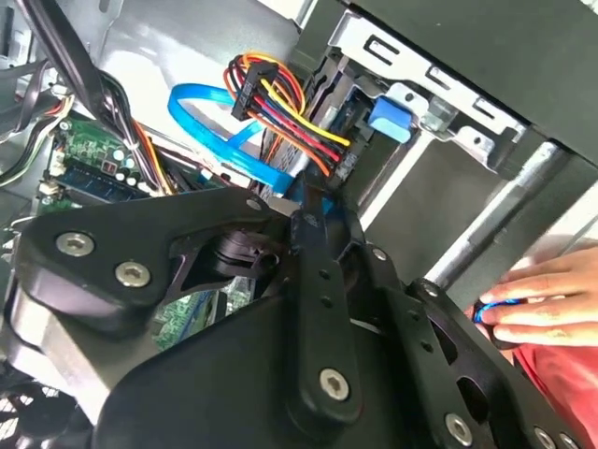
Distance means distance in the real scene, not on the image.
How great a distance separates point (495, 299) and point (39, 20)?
1.359ft

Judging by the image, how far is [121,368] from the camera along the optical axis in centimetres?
6.3

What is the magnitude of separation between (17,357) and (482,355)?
108mm

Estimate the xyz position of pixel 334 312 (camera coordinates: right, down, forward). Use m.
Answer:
(0.008, 0.019, 0.079)

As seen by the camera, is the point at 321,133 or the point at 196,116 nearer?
the point at 321,133

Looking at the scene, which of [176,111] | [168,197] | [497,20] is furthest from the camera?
[176,111]

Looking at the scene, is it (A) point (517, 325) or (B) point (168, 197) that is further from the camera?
(A) point (517, 325)

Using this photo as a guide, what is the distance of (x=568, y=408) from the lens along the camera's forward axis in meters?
0.557

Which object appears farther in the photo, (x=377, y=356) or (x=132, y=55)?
(x=132, y=55)

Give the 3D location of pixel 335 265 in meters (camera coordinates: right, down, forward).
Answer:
(0.010, 0.011, 0.097)

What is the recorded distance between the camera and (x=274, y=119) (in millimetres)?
149

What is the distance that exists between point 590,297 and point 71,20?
44.8 centimetres

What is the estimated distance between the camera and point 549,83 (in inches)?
4.99

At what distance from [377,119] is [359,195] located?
38mm

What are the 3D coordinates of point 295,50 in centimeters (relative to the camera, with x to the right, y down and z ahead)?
(0.0, -5.7, 12.1)

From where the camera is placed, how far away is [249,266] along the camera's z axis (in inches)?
4.35

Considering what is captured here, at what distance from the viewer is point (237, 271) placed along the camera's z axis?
0.108 m

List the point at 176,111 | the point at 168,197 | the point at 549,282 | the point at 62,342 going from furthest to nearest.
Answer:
the point at 549,282, the point at 176,111, the point at 168,197, the point at 62,342

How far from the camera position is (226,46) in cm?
27.2

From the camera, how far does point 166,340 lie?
40.0 cm

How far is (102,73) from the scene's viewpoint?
0.214 metres

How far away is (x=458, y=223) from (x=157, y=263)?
0.499 ft
